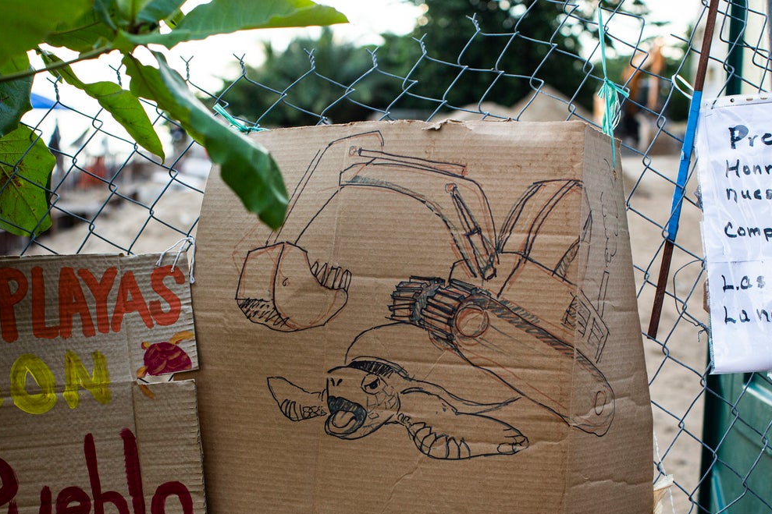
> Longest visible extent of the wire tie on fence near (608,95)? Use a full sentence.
The true length of the wire tie on fence near (608,95), not its pixel size, is 142 mm.
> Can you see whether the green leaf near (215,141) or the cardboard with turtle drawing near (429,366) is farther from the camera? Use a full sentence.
When the green leaf near (215,141) and the cardboard with turtle drawing near (429,366) are compared by camera distance, the farther is the cardboard with turtle drawing.
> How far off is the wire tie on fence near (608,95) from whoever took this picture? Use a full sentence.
Relative to the camera, the wire tie on fence near (608,95) sits at a depth of 932 mm.
